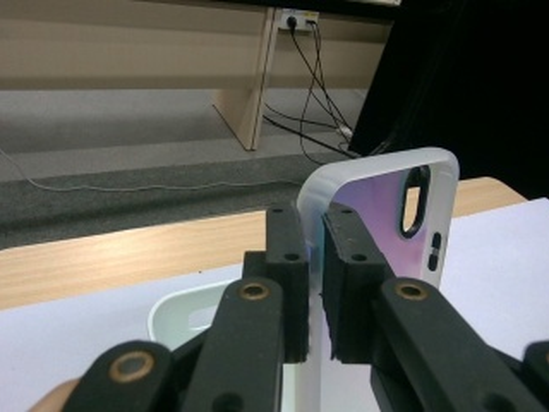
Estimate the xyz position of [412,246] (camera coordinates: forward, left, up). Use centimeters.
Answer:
(18.8, -7.0, -2.0)

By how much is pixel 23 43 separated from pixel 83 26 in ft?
0.617

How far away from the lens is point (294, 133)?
80.12 inches

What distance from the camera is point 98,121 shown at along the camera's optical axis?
1.759 metres

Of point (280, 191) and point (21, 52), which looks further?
point (280, 191)

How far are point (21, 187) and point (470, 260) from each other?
1457mm

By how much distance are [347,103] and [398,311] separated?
234.0 centimetres

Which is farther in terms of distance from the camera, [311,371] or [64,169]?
[64,169]

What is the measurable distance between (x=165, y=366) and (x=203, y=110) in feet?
6.844

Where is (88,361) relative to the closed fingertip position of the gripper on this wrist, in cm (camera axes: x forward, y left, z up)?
(18.2, 15.8, -11.7)

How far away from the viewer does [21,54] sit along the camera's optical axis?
1176 mm

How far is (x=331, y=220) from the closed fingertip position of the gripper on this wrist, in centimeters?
1.4

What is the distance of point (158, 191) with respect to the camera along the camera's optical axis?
1467 mm

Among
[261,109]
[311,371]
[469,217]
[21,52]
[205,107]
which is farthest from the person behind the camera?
[205,107]

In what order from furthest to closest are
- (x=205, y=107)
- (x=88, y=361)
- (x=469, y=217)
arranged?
(x=205, y=107), (x=469, y=217), (x=88, y=361)

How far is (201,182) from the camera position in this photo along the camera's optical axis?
1.555 meters

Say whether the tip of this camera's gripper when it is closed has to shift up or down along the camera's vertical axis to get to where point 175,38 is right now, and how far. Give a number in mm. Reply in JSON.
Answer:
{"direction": "up", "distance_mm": 608}

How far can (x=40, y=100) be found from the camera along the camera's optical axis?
1802 mm

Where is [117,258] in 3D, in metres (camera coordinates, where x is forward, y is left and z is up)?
(0.409, 0.172, -0.058)

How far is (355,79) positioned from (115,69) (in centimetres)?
110.8

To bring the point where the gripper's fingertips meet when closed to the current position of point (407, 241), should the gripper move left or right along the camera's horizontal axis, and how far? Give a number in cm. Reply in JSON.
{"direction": "right", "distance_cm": 5.6}

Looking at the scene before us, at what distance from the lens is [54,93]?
1868 mm

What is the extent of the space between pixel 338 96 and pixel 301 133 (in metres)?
0.418

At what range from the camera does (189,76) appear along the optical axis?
1.445 metres

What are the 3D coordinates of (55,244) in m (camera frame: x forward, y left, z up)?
(0.413, 0.243, -0.043)

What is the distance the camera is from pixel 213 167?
1654 millimetres
